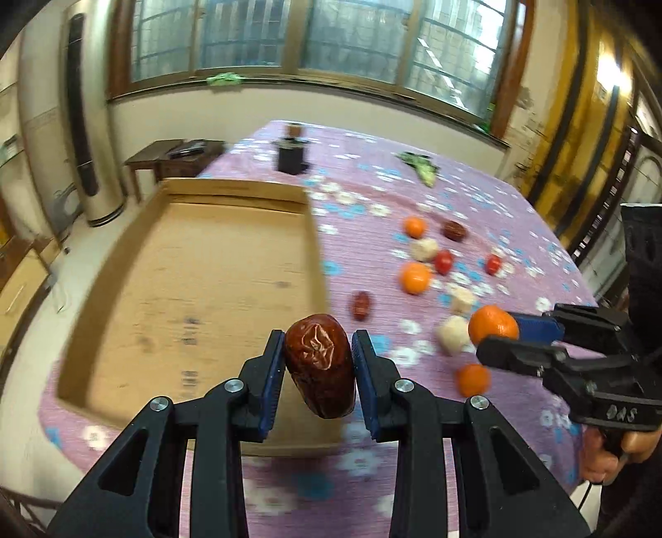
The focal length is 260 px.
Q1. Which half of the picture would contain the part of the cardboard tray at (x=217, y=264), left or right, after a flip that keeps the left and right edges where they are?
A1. Left.

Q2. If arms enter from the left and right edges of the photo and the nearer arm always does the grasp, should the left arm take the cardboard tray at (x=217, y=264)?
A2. Yes.

